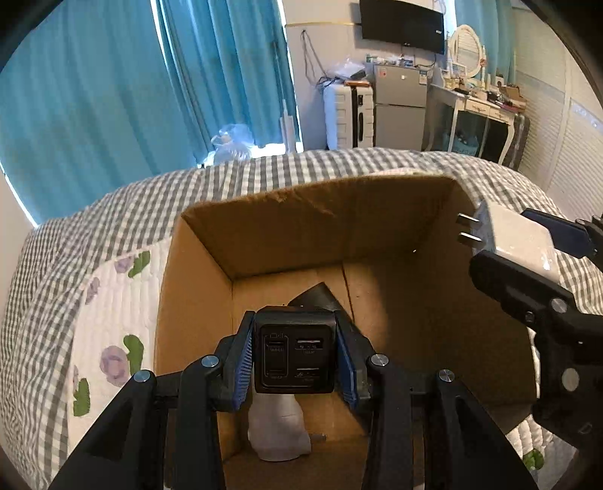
The black charger at x=294, y=354 appears at a camera distance of 9.7 cm.
As far as I can tell, point x=253, y=101 is 159.3 cm from the camera.
Point x=421, y=244 lies at roughly 21.8 cm from the camera.
Measured from the camera, point x=375, y=344 is 19.2 cm away.
Looking through the camera, point x=346, y=437 is about 15.1 cm away.
Looking at point x=464, y=117 and point x=131, y=277, what sits nearer the lens is point x=131, y=277.
A string stretched from point x=464, y=117 to the black charger at x=294, y=354 would measure 236.3 cm.
